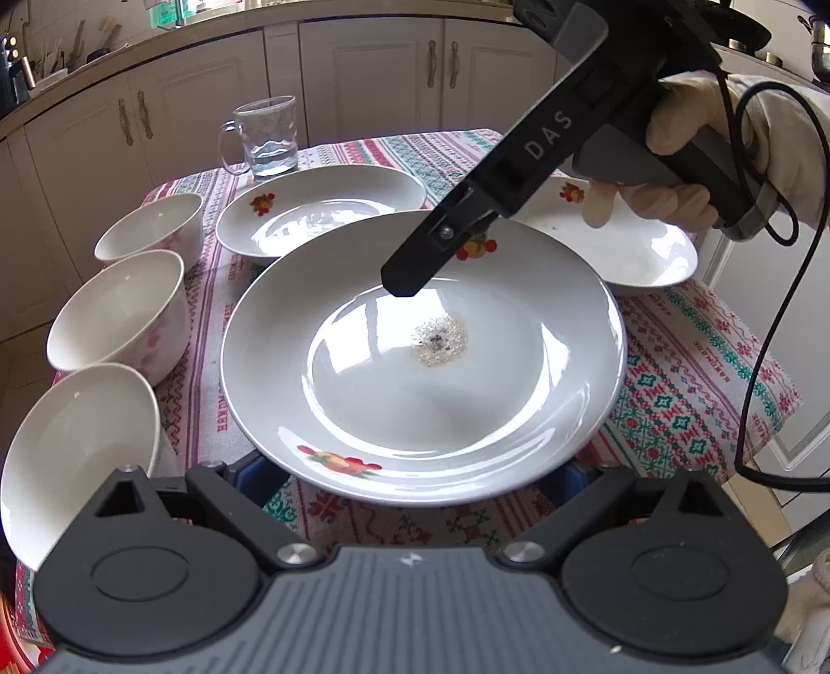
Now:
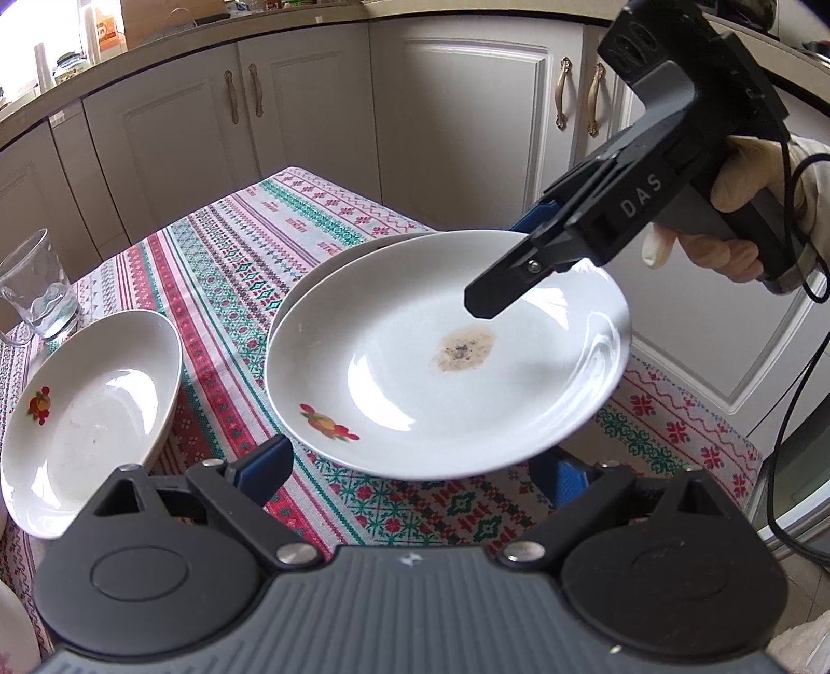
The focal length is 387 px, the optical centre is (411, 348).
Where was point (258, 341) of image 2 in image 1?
hidden
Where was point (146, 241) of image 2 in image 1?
[362, 141]
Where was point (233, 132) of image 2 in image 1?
[426, 94]
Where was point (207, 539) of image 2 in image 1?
on the gripper
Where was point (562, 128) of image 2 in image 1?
hidden
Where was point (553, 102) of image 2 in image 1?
hidden
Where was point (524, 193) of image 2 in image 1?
hidden
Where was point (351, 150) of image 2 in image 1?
hidden
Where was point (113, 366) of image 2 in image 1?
[342, 198]
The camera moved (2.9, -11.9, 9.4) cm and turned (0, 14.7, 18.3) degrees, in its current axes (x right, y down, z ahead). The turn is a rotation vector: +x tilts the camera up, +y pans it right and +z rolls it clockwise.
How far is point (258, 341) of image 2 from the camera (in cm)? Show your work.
In image 1: hidden, so can't triangulate
Depth by eye ≈ 24.7 cm
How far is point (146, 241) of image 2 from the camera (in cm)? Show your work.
In image 1: (362, 141)
Lens distortion: too large to triangulate
Depth by eye ≈ 37.1 cm
